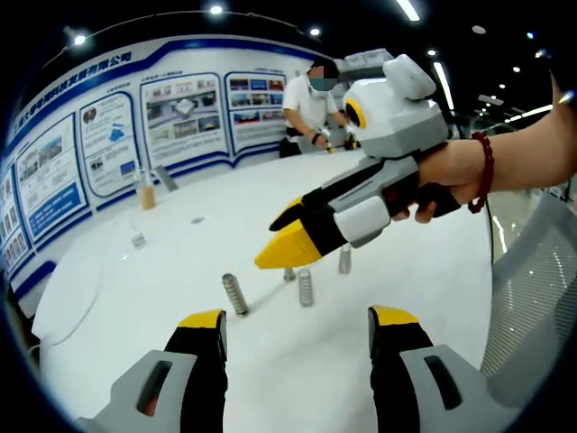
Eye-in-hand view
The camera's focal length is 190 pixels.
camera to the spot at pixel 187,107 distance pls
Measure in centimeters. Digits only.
159
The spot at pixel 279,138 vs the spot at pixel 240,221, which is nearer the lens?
spot at pixel 240,221
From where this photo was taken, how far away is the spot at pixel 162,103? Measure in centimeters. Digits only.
138
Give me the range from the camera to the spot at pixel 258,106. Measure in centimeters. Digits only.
217
